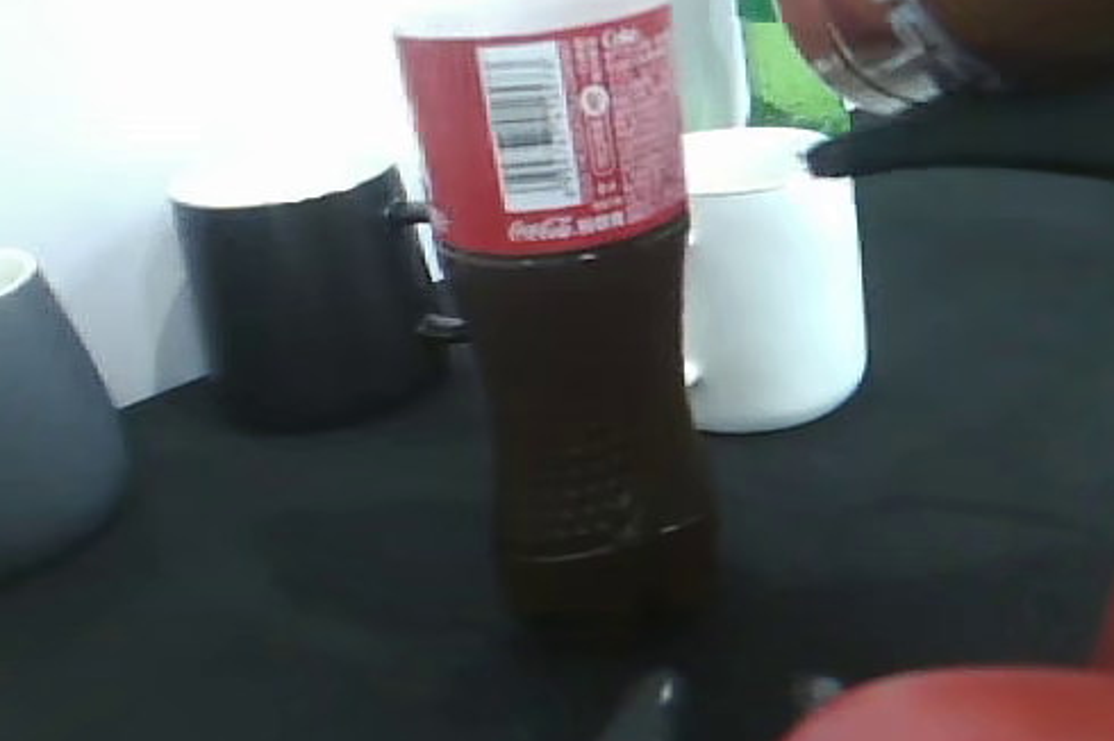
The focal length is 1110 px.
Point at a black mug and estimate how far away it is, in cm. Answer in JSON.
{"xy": [303, 292], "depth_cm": 39.1}
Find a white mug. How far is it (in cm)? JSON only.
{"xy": [767, 280], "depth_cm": 35.6}
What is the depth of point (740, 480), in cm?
34.6
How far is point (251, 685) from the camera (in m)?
0.281
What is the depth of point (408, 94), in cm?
22.9
